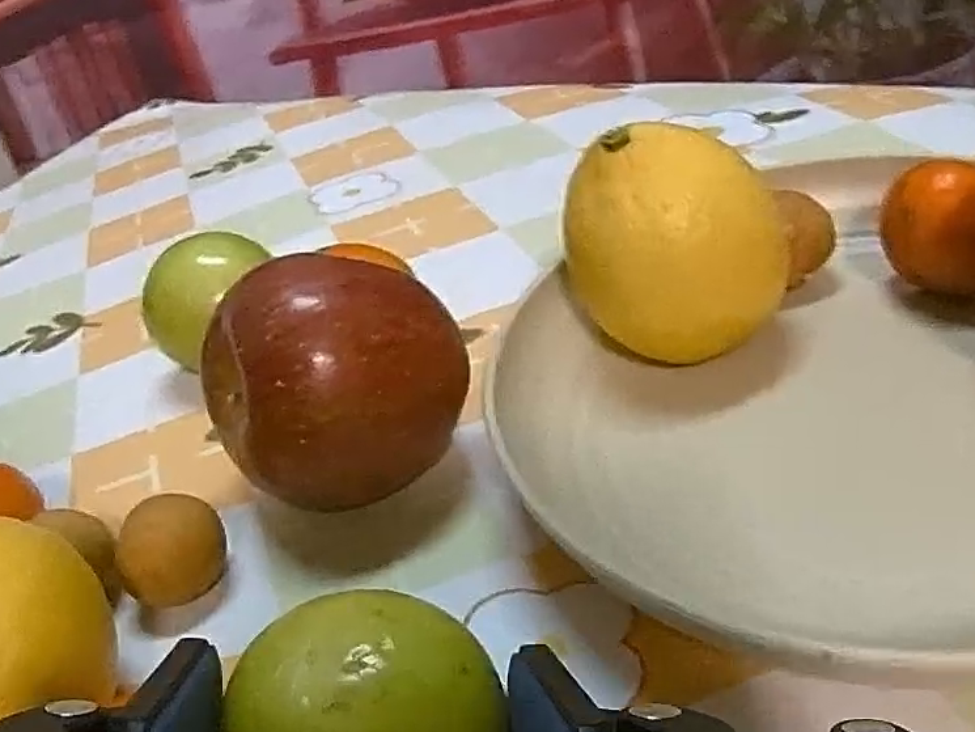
**Question:** Is it the lemon at <674, 235> or the green fruit at <361, 714> that's farther from the camera?
**Answer:** the lemon

**Question:** Would the dark red apple at <333, 371> go between two walls 200 mm apart? Reply YES or NO.
**Answer:** YES

**Question:** Estimate the true distance between the beige plate at <870, 483> and the green fruit at <361, 714>.
**Answer:** 131 mm

